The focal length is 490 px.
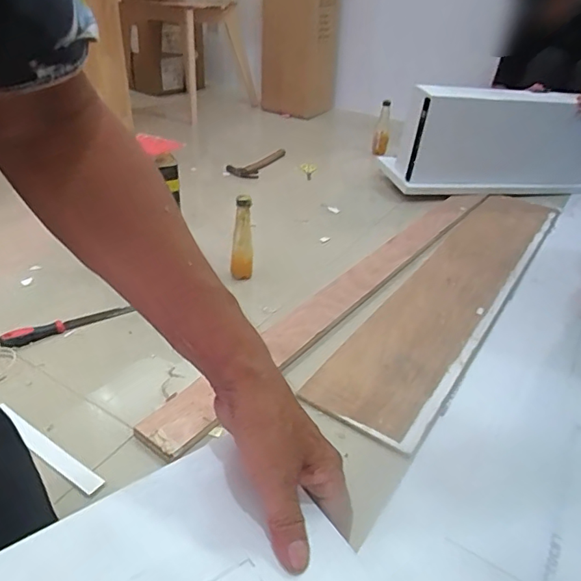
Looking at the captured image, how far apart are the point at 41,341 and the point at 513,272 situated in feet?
3.41

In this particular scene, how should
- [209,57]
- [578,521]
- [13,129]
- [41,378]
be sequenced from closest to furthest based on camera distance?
1. [13,129]
2. [578,521]
3. [41,378]
4. [209,57]

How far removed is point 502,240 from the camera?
1355 mm

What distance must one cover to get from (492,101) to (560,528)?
136.2cm

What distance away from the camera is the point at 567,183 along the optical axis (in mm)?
1681

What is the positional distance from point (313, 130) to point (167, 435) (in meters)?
1.73

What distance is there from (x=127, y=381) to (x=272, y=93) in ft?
5.62

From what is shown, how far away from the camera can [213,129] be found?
2.46 metres

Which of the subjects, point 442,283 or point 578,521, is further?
point 442,283

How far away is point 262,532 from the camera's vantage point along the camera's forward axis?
0.33 m

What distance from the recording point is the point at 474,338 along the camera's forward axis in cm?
97.3

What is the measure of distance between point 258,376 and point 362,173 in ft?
5.46

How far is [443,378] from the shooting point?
0.87 metres

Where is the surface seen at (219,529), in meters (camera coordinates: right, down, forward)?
(-0.048, 0.160, 0.331)

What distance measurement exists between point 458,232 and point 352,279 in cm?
45.8

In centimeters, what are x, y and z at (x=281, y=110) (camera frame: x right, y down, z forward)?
(-4.0, -82.6, 226.6)

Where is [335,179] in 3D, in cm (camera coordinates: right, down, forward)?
(18.2, -45.3, 202.2)

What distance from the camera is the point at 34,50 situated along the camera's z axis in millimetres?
261

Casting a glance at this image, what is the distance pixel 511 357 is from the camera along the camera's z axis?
985 millimetres

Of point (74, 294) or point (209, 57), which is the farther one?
point (209, 57)

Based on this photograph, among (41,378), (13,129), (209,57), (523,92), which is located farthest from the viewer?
(209,57)

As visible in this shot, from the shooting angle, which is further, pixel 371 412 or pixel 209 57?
pixel 209 57

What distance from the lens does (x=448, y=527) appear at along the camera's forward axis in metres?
0.66
